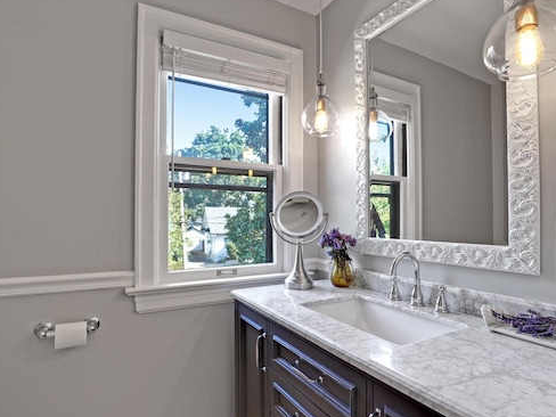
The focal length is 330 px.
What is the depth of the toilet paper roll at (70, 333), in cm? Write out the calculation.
Endpoints: (54, 335), (87, 335)
True span ≈ 14.3 cm
Apparent span = 87 − 54 = 33 px
Distance from the camera = focal length × true span ÷ apparent span = 330 × 14.3 ÷ 33 = 143.0 cm
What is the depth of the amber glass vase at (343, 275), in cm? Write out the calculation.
Endpoints: (341, 260), (341, 287)
True span ≈ 14.3 cm
Apparent span = 287 − 260 = 27 px
Distance from the camera = focal length × true span ÷ apparent span = 330 × 14.3 ÷ 27 = 174.8 cm
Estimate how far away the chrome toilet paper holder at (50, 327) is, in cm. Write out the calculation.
Endpoints: (33, 331), (100, 323)
True span ≈ 28.7 cm
Apparent span = √((100 − 33)² + (331 − 323)²) = 67 px
Distance from the camera = focal length × true span ÷ apparent span = 330 × 28.7 ÷ 67 = 141.4 cm
